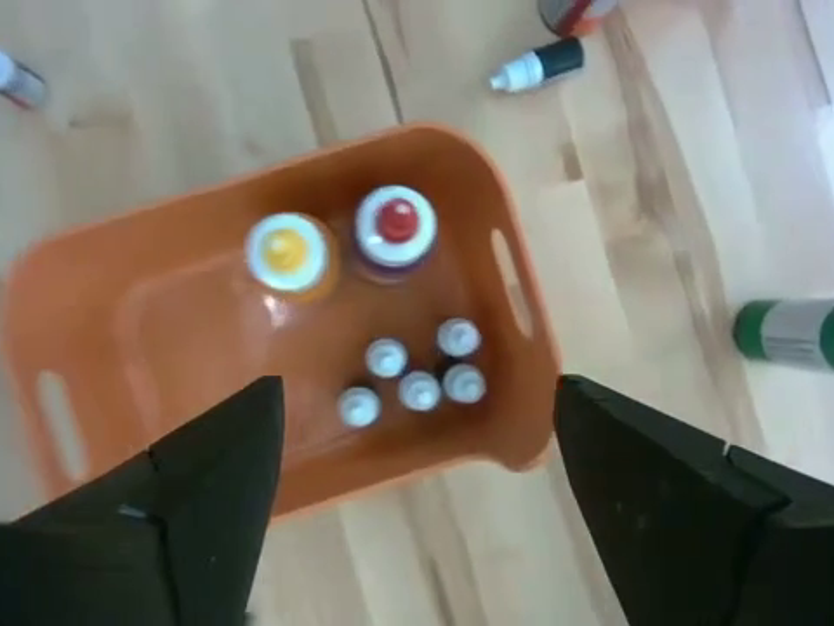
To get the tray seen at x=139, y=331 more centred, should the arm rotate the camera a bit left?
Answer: yes
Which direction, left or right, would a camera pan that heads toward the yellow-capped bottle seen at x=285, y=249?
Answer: left
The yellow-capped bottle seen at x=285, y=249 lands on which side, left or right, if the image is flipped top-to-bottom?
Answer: left
